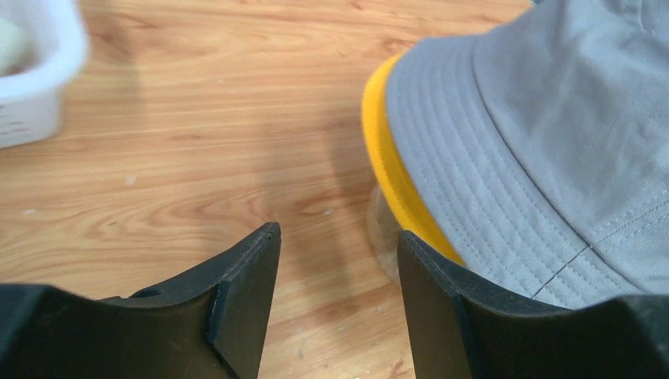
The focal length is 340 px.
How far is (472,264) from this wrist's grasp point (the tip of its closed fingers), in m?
0.072

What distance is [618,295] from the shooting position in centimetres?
15.6

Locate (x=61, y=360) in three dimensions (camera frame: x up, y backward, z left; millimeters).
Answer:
(-19, -38, 31)

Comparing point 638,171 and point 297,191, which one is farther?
point 297,191

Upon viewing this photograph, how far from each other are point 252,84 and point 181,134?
0.088 meters

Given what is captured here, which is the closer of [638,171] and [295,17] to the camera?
[638,171]

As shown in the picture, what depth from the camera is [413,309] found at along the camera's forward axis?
0.114 metres

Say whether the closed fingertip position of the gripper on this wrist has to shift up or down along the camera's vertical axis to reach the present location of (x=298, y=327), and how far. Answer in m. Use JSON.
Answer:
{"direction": "down", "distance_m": 0.089}

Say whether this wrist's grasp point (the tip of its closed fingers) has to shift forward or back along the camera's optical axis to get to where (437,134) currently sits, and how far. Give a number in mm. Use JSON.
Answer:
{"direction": "forward", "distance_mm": 34}

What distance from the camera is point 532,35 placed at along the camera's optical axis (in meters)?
0.168

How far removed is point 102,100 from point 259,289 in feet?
0.861

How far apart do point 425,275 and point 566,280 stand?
0.103 metres

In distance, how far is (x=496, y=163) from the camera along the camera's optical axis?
0.550ft

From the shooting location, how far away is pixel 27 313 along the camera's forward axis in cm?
3.3

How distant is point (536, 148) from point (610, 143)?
0.091 feet

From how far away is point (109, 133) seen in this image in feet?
0.895

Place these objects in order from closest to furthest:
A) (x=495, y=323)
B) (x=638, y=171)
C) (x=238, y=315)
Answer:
1. (x=495, y=323)
2. (x=238, y=315)
3. (x=638, y=171)

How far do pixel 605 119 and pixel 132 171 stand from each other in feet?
1.000

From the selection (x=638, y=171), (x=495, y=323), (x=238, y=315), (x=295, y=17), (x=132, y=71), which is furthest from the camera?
(x=295, y=17)

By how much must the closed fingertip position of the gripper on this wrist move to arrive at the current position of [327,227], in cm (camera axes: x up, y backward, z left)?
(-1.4, -16.4, 1.1)

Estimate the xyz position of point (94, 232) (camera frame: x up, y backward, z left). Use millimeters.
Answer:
(-29, -244, 179)

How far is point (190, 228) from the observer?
10.60 inches

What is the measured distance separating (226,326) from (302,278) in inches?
8.30

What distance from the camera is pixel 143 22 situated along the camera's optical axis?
12.61 inches

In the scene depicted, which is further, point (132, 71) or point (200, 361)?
point (132, 71)

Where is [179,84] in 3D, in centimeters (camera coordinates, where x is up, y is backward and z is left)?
(10.0, -31.1, 14.8)

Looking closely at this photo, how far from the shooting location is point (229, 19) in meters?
0.359
